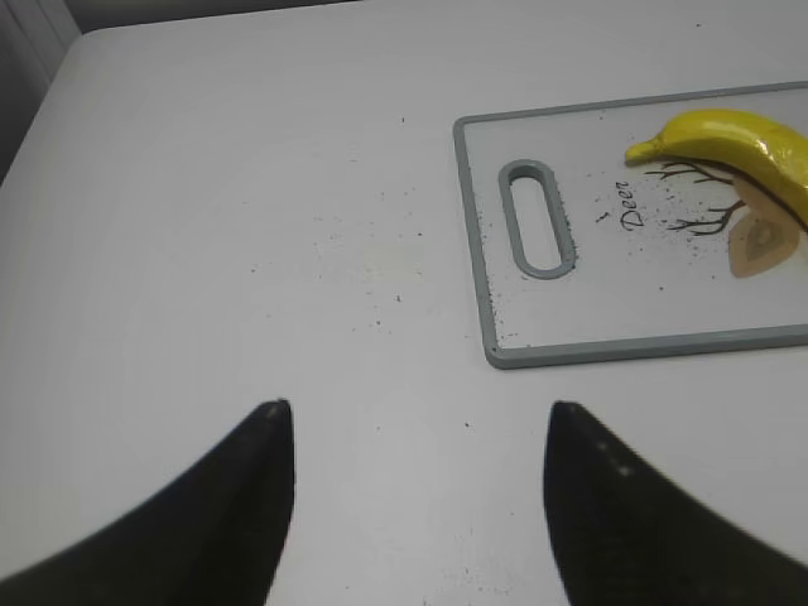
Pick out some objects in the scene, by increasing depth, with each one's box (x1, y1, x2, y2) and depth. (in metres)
1. white cutting board: [456, 83, 808, 367]; 0.389 m
2. yellow banana: [626, 109, 808, 231]; 0.409 m

